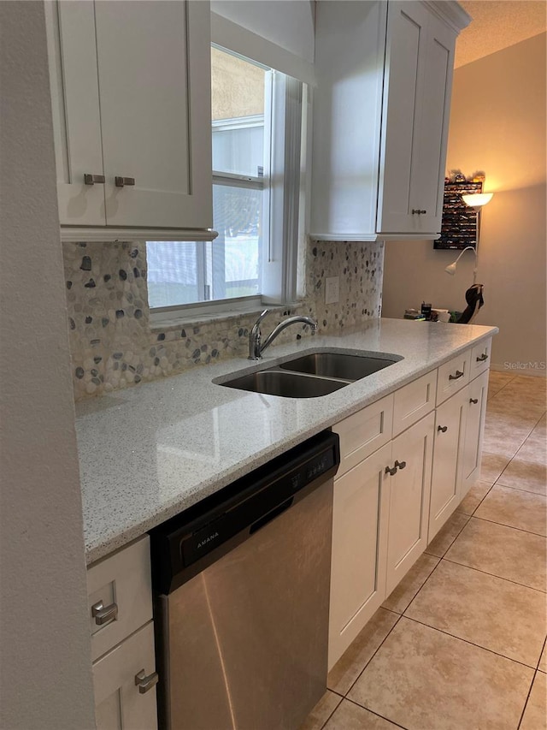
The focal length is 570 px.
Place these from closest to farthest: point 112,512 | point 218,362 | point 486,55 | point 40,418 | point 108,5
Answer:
point 40,418
point 112,512
point 108,5
point 218,362
point 486,55

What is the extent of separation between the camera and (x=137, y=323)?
178cm

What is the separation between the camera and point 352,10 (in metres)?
2.31

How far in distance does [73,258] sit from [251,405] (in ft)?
2.08

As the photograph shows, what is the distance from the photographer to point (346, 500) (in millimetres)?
1670

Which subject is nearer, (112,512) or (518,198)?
(112,512)

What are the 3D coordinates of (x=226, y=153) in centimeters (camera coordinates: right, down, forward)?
(-19, -83, 223)

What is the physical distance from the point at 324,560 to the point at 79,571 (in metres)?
1.08

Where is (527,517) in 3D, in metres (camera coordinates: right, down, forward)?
(1.33, 0.79, 2.98)

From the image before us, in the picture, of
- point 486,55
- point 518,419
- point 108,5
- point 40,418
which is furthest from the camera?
point 486,55

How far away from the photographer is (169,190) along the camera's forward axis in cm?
139

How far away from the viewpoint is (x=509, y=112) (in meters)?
5.57

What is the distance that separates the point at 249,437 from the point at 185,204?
0.61 meters

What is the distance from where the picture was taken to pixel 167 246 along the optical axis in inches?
80.0

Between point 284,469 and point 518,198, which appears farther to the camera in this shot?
point 518,198

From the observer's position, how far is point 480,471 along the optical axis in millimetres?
3502

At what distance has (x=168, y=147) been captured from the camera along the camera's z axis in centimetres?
137

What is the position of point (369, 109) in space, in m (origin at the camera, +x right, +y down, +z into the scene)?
(0.40, -1.05, 2.36)

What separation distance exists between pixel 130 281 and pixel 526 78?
5290 mm

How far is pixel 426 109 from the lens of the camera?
2641 millimetres

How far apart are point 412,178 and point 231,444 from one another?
1849mm

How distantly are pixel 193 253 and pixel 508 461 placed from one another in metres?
2.59
